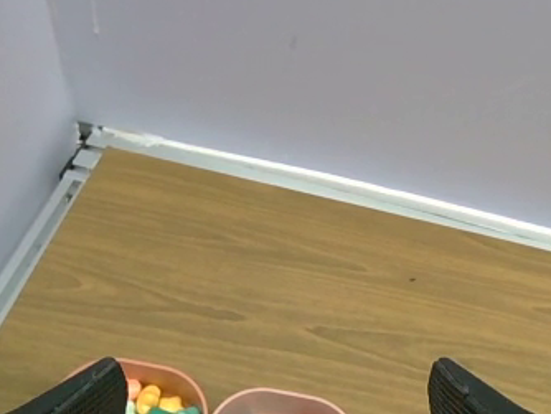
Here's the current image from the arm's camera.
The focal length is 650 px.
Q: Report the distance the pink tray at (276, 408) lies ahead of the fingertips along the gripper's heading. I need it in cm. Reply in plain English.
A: The approach-axis offset between the TCP and the pink tray at (276, 408) is 14.7 centimeters.
